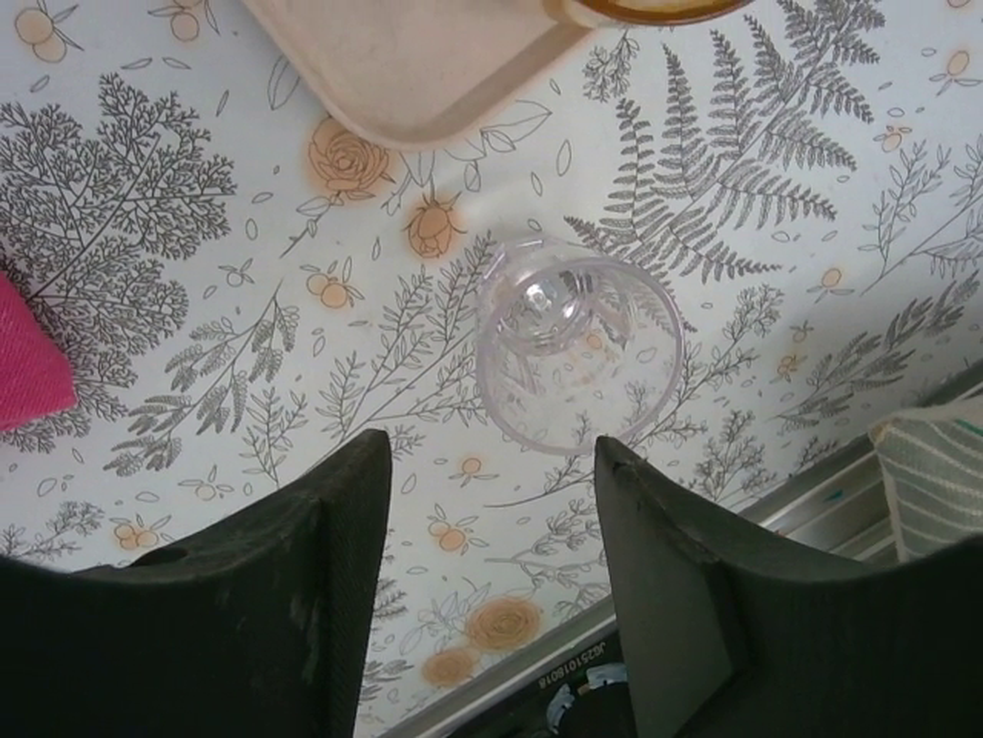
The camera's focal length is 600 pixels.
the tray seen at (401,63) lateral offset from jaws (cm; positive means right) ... -3.1
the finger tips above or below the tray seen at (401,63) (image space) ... below
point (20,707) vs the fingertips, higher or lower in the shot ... lower
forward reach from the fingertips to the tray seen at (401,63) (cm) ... 12.5
